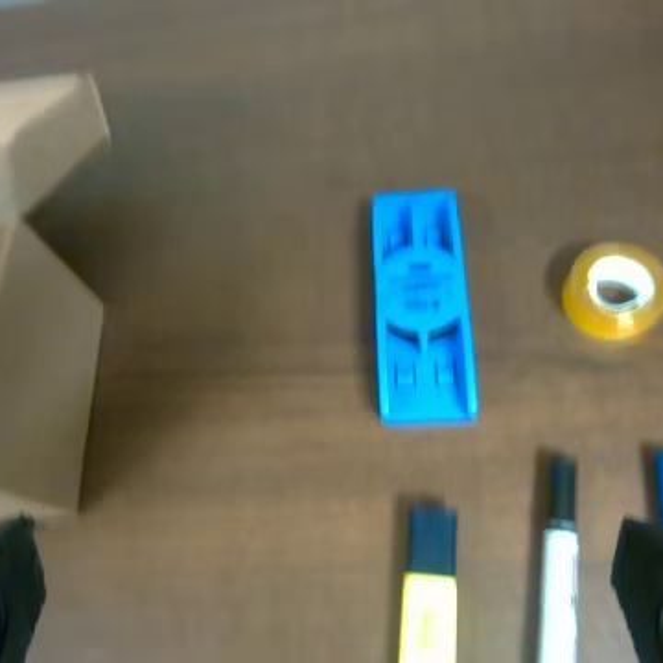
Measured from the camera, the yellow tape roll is thirty-five centimetres away.
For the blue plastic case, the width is five centimetres.
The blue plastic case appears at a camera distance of thirty-four centimetres.
